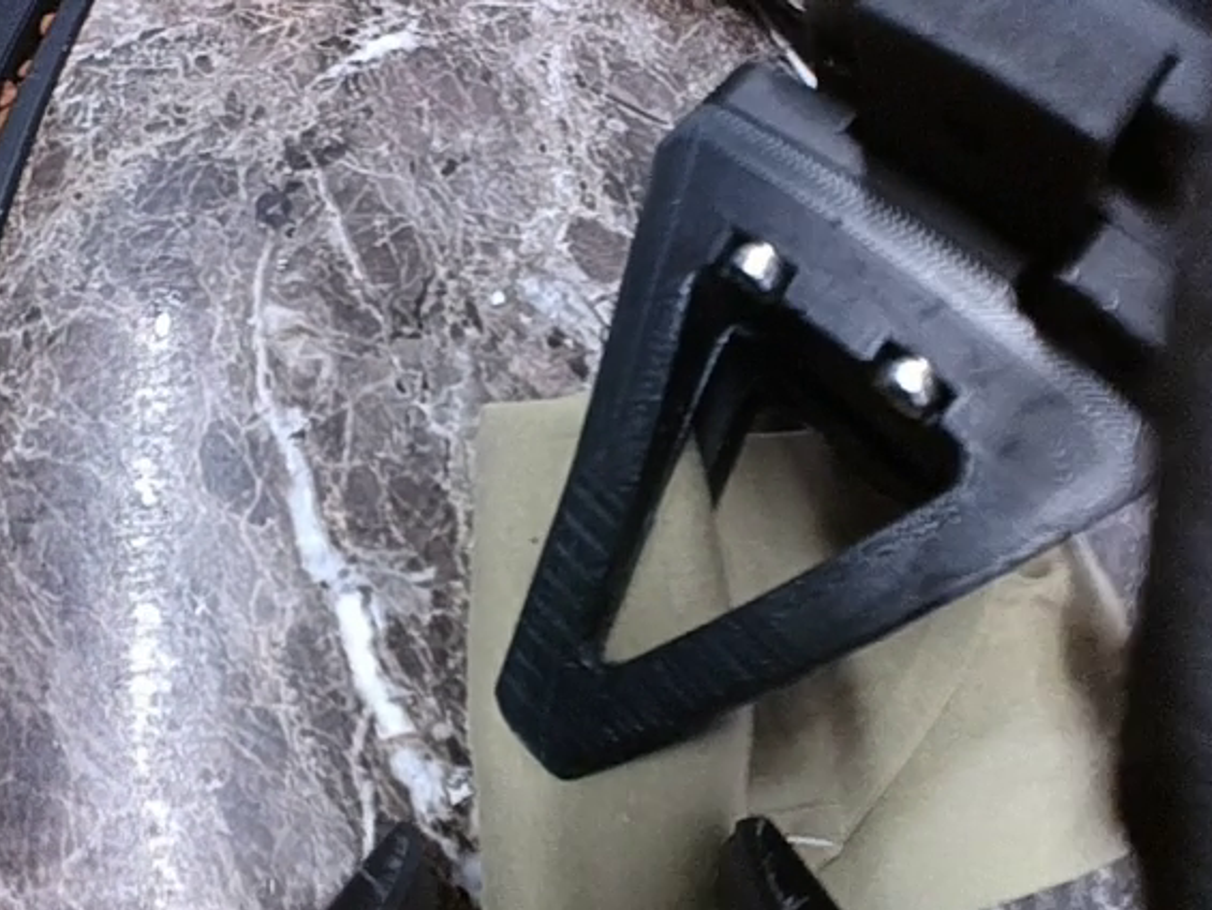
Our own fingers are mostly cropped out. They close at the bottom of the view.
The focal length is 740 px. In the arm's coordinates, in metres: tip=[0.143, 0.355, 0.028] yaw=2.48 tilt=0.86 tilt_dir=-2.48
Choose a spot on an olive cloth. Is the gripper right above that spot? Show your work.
Olive cloth: pixel (932, 771)
Spot straight below the gripper: (574, 888)
Error right in the image ~ 0.067 m
Error up in the image ~ 0.014 m
Image right, in the arm's axes = (cos(yaw), sin(yaw)) = (cos(2.48), sin(2.48)) = (-0.789, 0.614)
Image up, in the arm's axes = (-sin(yaw), cos(yaw)) = (-0.614, -0.789)
Move = error right * image right + error up * image up = 0.067 * (-0.789, 0.614) + 0.014 * (-0.614, -0.789) = (-0.061, 0.030) m
Goal = tip + move = (0.143, 0.355) + (-0.061, 0.030) = (0.082, 0.385) m
Length of the move = sqrt((-0.061)**2 + 0.030**2) = 0.068 m
Lined up (within 0.02 m)? 0.068 >= 0.02, so no
